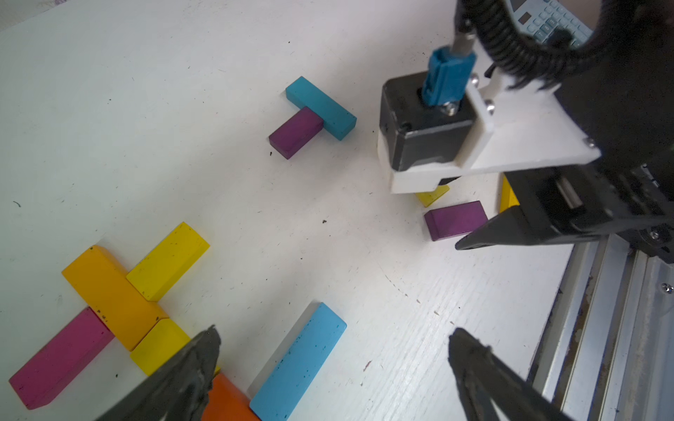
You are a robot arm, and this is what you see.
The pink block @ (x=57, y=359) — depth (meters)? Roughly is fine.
0.18 m
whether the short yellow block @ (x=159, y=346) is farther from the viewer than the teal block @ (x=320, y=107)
no
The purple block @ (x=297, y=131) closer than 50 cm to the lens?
yes
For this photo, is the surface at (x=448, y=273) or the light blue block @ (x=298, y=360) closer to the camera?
the light blue block @ (x=298, y=360)
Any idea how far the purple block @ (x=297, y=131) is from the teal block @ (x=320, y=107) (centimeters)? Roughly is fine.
4 cm
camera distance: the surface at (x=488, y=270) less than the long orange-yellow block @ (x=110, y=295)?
no
